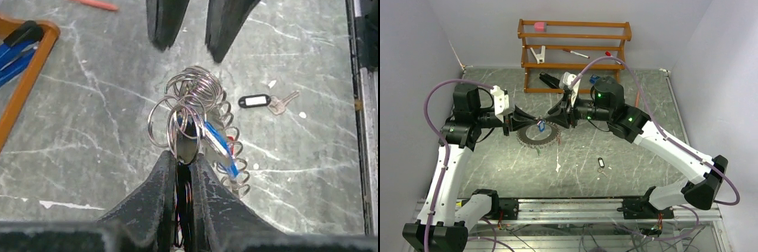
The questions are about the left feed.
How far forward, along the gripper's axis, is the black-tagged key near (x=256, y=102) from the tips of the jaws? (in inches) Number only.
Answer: 11.3
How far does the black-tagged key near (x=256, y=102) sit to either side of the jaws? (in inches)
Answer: 3.8 to the right
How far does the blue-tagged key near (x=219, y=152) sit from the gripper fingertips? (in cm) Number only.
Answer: 1.2
